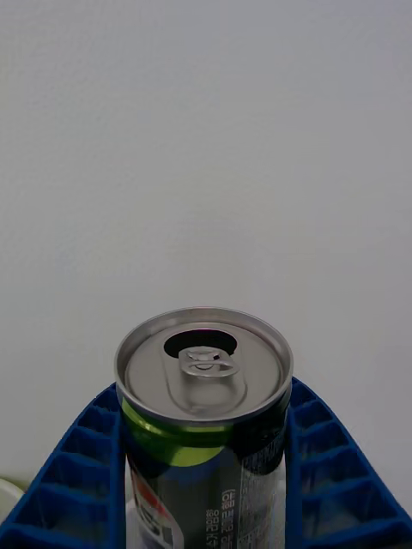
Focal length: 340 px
In this image, the depth of the surface at (33, 230) is roughly 19.2 cm.
As for the surface at (131, 292) and the surface at (32, 443), the farther away is the surface at (32, 443).
The distance of the surface at (312, 346) from the surface at (87, 376) is about 15.5 cm.
The camera's distance to the surface at (384, 401) comes out to 24.4 cm.
From the lens, the surface at (87, 376) is about 23.4 cm away.
In camera coordinates, the surface at (312, 346) has a depth of 22.4 cm.
The Euclidean distance from the surface at (32, 443) to the surface at (33, 230) measures 17.6 cm.
Looking through the camera, the surface at (35, 427) is about 25.4 cm away.
